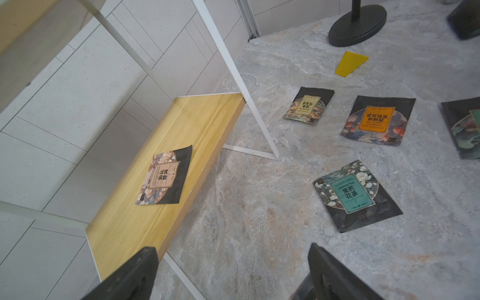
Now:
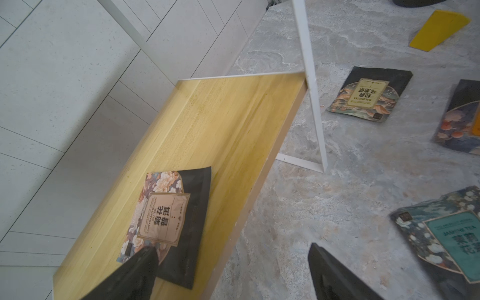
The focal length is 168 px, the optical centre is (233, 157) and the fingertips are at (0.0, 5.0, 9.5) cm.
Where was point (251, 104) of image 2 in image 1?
[216, 111]
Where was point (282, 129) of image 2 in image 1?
[229, 123]
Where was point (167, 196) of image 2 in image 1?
[166, 164]
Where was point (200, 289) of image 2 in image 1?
[183, 202]
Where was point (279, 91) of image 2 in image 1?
[231, 103]
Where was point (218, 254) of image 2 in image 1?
[193, 184]
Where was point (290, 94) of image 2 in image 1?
[235, 104]
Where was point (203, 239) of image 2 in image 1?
[185, 181]
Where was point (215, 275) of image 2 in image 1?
[191, 194]
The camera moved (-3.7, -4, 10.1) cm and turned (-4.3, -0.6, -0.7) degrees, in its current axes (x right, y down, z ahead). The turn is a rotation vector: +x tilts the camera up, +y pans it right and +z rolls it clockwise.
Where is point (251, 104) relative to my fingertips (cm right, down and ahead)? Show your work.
Match in image 1: (216, 111)
Lens distortion: small
With the camera's turn undone = (216, 111) rotated by (4.3, 0.6, 0.7) degrees = (218, 97)
Disparity in x = 218 - 251 = -33 px
Pixels from centre = 218 - 233 = -15 px
Depth = (focal length × move right - pixels from centre × move ahead) / disparity = (168 × (-3.7) - (-15) × 10.1) / (-33) = (-621.6 - (-151.5)) / (-33) = -470.1 / (-33) = 14.2 cm
Right of the camera ≈ 1.5 cm
Down from the camera ≈ -4.2 cm
Offset = (right, down, depth) - fingertips = (1.5, -4.2, 14.2) - (0.0, 5.0, 9.5) = (1.5, -9.2, 4.7) cm
If I closed now, would that point be between the fingertips? no
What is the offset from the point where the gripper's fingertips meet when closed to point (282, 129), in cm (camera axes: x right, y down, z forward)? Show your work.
Match in image 1: (229, 123)
Lens distortion: small
With the camera's turn undone = (229, 123) rotated by (4.3, 0.6, 0.7) degrees = (231, 110)
Disparity in x = 231 - 282 = -51 px
Pixels from centre = 231 - 233 = -2 px
Depth = (focal length × move right - pixels from centre × move ahead) / disparity = (168 × (-3.7) - (-2) × 10.1) / (-51) = (-621.6 - (-20.2)) / (-51) = -601.4 / (-51) = 11.8 cm
Right of the camera ≈ 3.4 cm
Down from the camera ≈ -1.8 cm
Offset = (right, down, depth) - fingertips = (3.4, -1.8, 11.8) - (0.0, 5.0, 9.5) = (3.4, -6.8, 2.3) cm
If I closed now, would that point be between the fingertips? no
